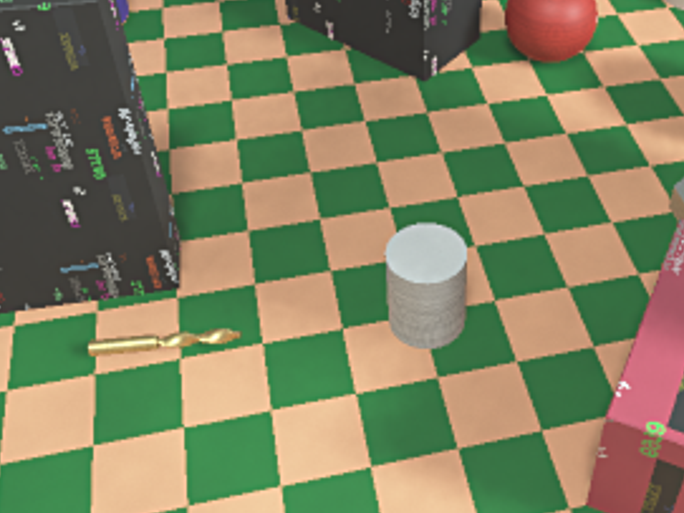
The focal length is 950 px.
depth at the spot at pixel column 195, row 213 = 557 millimetres
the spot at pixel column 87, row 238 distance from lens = 483 millimetres
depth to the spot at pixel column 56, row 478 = 447 millimetres
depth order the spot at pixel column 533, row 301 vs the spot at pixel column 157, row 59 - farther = the spot at pixel column 157, row 59
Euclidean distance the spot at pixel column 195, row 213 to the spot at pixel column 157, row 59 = 159 millimetres
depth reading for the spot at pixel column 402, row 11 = 599 millimetres
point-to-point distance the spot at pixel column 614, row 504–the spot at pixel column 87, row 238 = 279 millimetres
